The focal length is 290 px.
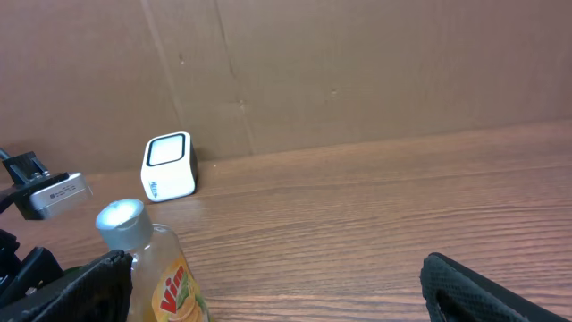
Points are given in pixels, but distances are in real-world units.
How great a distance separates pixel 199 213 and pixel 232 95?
0.257 metres

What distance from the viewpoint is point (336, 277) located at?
0.314m

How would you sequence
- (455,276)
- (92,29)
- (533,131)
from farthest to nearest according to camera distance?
(92,29)
(533,131)
(455,276)

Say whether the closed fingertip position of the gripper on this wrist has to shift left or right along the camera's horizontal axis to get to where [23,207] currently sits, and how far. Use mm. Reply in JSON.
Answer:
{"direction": "left", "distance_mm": 204}

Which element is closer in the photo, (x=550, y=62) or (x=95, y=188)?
(x=550, y=62)

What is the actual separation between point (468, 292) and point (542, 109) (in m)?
0.653

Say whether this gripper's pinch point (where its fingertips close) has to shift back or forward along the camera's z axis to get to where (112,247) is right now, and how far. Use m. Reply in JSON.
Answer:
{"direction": "forward", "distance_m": 0.102}

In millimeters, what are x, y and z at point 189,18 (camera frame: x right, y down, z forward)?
(-179, -268, 546)

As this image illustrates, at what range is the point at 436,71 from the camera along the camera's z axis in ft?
1.749

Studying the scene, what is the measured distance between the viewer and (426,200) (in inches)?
15.88

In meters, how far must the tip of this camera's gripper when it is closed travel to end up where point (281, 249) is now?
0.283

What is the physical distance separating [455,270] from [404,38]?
0.531 meters

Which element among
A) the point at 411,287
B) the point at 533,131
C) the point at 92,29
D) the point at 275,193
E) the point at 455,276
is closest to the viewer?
the point at 455,276

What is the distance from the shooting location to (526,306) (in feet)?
0.201

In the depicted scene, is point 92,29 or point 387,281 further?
point 92,29

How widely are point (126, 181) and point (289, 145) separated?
37.6 centimetres

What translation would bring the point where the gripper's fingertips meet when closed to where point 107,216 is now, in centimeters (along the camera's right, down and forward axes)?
(-11.8, 0.4, 9.9)

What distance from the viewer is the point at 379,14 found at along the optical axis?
1.657ft

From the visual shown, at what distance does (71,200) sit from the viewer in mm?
243

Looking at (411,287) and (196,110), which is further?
(196,110)

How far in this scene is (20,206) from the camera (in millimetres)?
227

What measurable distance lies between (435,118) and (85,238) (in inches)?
26.24

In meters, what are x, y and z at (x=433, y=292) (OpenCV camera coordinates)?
(0.046, 0.041, 0.088)

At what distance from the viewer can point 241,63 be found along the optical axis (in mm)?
572

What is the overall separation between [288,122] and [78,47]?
46.7 centimetres

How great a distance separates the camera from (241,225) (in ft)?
1.400

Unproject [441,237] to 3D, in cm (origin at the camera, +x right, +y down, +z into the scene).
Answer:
(18.6, 9.1, 33.8)
